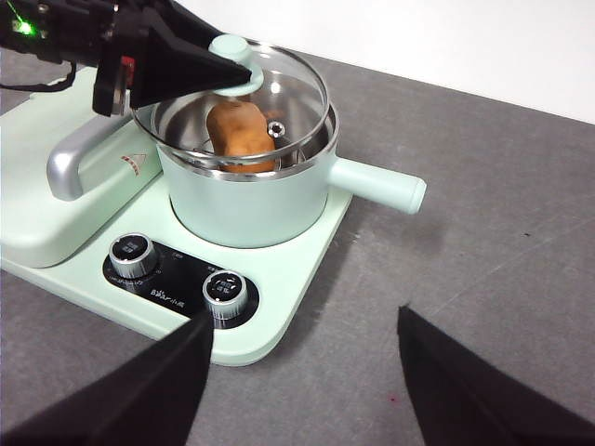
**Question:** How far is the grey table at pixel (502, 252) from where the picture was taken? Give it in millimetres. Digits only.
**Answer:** 469

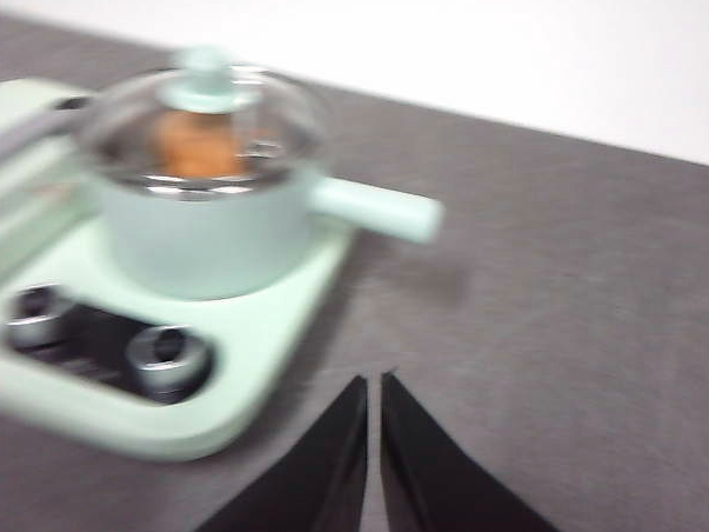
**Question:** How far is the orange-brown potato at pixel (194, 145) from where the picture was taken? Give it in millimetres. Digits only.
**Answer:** 342

